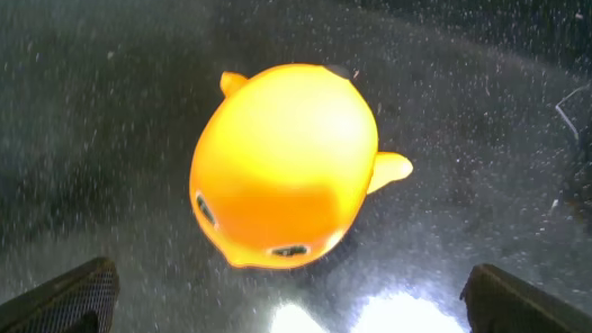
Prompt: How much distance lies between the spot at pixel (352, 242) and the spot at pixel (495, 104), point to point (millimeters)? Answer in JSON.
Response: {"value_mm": 130}

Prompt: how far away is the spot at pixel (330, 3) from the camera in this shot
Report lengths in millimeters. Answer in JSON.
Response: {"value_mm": 256}

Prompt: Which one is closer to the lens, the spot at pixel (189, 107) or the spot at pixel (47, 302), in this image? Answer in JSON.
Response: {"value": "spot at pixel (47, 302)"}

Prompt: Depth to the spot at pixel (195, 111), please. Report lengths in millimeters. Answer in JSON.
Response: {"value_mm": 248}

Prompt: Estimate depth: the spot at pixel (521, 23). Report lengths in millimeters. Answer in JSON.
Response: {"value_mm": 252}

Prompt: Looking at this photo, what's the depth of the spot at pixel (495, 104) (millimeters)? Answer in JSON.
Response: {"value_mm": 246}

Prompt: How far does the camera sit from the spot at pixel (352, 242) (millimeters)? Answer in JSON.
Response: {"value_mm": 235}

